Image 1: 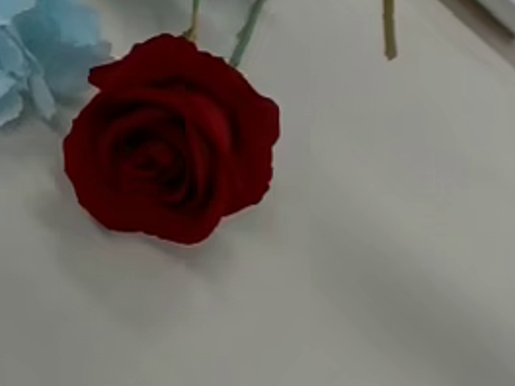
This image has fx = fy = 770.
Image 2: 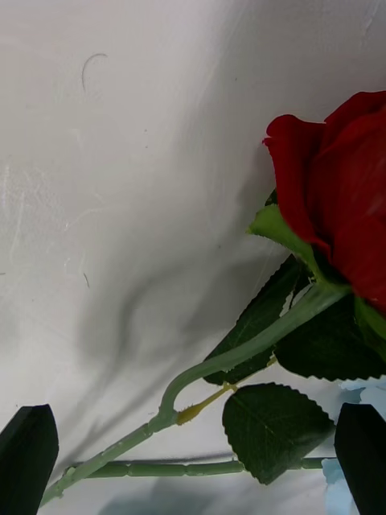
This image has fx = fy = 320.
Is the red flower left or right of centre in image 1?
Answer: Left.
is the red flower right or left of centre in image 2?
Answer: Right.
